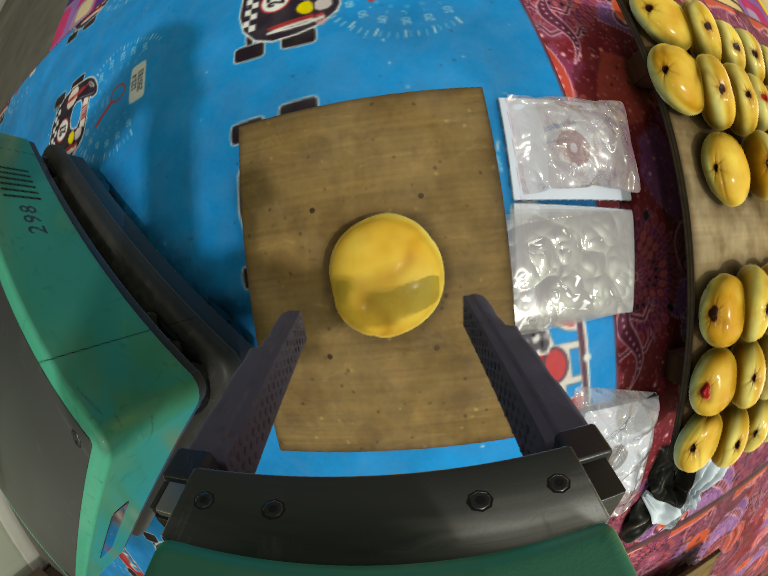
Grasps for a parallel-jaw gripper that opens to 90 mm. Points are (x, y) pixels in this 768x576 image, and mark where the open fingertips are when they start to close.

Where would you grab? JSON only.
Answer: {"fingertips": [[355, 217], [420, 330]]}

